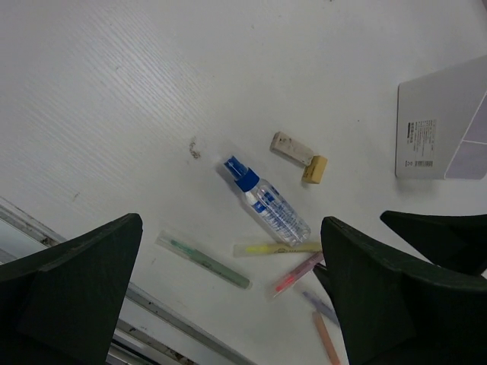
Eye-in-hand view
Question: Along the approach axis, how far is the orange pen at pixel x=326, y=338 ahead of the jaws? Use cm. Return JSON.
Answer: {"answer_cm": 1.2}

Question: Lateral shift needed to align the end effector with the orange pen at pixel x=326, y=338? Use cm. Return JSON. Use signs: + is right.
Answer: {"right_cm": 11.8}

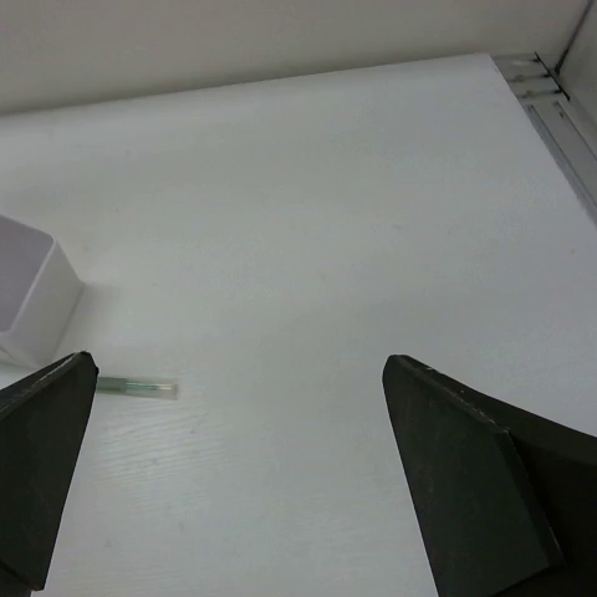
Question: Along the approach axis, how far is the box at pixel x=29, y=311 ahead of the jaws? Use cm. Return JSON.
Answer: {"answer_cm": 15.2}

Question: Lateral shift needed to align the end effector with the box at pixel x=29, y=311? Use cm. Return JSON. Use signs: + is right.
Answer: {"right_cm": -15.8}

